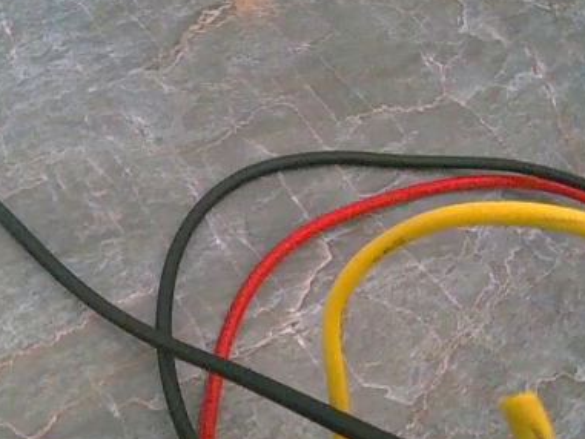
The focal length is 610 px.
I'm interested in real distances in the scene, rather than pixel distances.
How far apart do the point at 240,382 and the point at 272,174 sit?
0.175 ft

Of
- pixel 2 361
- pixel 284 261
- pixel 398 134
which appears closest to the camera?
pixel 2 361

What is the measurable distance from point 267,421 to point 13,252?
65 millimetres

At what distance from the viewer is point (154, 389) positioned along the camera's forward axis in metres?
0.121

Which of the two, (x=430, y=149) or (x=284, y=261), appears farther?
(x=430, y=149)

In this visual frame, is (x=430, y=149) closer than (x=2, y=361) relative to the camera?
No

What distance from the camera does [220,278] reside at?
0.133 meters

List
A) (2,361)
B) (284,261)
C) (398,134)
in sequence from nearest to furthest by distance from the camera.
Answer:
1. (2,361)
2. (284,261)
3. (398,134)

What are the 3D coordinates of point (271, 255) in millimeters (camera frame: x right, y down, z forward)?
(-5, 8, 135)

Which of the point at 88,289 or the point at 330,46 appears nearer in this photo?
the point at 88,289

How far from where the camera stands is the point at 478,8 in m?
0.184

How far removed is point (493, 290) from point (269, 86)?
75mm

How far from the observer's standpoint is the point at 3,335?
11.7 cm

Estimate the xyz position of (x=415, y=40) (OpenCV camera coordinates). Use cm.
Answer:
(3.4, -4.9, 17.3)

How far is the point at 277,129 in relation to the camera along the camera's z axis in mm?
151

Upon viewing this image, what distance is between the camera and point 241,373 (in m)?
0.114

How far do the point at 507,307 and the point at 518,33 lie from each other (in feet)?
0.277

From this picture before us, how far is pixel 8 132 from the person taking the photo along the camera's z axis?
0.133 metres

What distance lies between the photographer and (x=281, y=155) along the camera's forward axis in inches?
5.86

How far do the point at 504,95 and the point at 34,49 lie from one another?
12.4 centimetres

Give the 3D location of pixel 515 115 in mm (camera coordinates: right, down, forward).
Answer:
(61, -28, 172)

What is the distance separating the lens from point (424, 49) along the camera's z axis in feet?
0.566

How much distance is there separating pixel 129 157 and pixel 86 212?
0.055 ft
